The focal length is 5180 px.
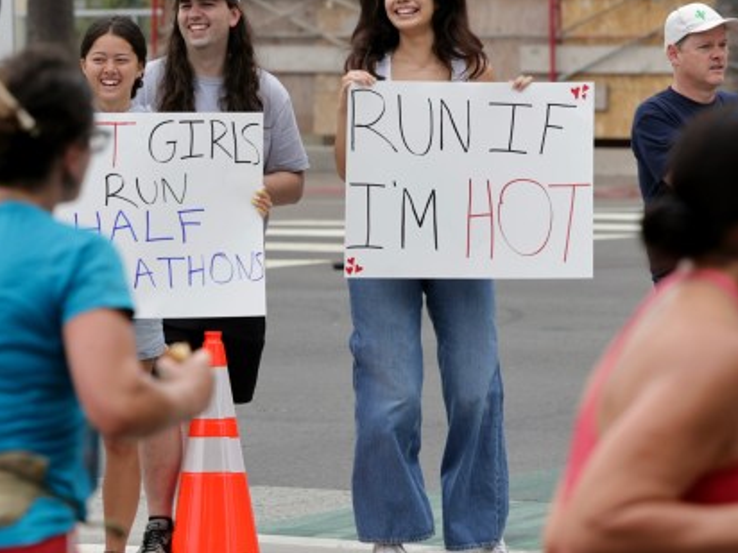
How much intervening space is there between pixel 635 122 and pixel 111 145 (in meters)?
1.84

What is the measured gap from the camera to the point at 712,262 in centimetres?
720

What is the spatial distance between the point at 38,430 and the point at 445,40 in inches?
366

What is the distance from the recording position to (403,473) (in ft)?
56.5

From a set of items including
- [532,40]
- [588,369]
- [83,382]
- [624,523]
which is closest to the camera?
[624,523]

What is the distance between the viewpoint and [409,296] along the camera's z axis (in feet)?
57.3

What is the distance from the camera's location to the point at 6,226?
27.6 ft

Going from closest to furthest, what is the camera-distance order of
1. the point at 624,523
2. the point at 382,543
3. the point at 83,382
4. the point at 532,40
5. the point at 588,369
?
1. the point at 624,523
2. the point at 83,382
3. the point at 382,543
4. the point at 588,369
5. the point at 532,40

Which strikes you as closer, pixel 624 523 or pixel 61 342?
pixel 624 523

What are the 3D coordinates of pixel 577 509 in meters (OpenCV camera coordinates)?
(0.27, 0.31, 6.82)

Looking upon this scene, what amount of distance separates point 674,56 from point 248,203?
157cm

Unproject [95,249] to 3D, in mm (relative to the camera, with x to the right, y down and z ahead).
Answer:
(-440, -43, 8337)

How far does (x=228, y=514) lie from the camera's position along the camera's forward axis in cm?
1722

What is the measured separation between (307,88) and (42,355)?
5975 centimetres

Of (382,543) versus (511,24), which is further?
(511,24)

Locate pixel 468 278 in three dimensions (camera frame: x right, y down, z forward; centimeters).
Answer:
(33, 1, 1744)

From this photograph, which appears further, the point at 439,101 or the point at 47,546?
the point at 439,101

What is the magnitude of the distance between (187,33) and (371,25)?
66 cm

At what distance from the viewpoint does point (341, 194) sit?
59.4 metres

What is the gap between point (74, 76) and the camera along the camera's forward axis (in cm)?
859

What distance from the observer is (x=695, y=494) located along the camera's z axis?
22.8ft

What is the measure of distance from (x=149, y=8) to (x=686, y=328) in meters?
65.1

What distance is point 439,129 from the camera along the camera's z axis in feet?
58.4
